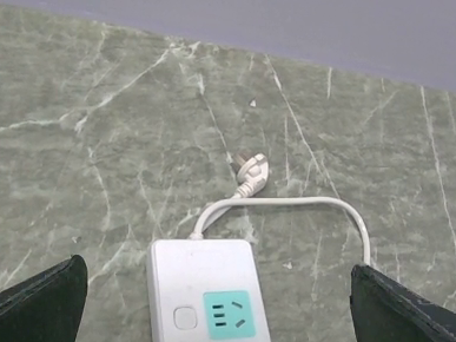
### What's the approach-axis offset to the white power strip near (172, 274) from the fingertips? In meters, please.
Around 0.094 m forward.

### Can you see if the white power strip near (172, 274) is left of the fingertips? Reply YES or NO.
YES.

